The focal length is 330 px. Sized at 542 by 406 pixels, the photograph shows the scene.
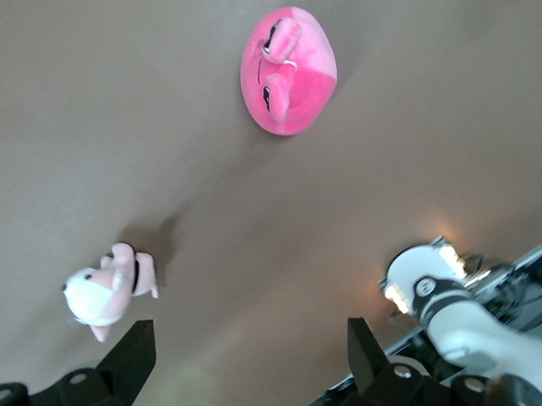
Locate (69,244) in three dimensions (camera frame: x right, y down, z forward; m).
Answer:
(-0.441, 0.086, 0.705)

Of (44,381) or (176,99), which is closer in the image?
(176,99)

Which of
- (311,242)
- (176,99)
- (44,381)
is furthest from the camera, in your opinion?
(44,381)

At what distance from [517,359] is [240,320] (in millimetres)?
567

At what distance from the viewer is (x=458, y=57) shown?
59.0 cm

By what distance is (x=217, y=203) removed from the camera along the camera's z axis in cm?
68.6

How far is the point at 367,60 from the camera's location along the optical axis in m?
0.58

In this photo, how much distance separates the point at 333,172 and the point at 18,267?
0.72 m

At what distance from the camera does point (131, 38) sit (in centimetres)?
54.7

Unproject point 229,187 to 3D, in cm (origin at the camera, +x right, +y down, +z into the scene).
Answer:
(-9.0, -3.5, 67.2)

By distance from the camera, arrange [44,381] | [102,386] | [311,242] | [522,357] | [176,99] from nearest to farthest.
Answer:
[102,386] < [522,357] < [176,99] < [311,242] < [44,381]

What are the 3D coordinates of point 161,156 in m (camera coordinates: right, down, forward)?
(-0.217, -0.092, 0.637)

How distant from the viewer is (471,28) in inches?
22.44

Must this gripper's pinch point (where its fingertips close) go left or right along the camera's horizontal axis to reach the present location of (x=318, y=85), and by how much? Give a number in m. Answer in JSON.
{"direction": "right", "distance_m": 0.078}

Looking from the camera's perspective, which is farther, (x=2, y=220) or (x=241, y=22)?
(x=2, y=220)

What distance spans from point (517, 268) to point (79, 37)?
1.06 metres

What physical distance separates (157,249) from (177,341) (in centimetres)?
28.4

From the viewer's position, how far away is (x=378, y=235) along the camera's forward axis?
74.3 centimetres

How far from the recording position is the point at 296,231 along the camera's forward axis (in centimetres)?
72.6

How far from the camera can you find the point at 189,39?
55.3 cm

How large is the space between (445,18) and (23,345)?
3.855 ft

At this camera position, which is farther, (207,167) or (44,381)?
(44,381)

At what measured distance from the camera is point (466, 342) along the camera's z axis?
21.78 inches

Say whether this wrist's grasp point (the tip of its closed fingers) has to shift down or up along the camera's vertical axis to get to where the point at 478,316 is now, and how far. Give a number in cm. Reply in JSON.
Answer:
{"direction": "down", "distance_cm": 13.7}

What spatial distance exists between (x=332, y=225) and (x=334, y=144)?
18.3 cm

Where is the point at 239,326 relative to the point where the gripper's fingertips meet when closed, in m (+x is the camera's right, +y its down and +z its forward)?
(-0.076, 0.254, 0.673)

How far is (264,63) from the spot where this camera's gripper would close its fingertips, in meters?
0.39
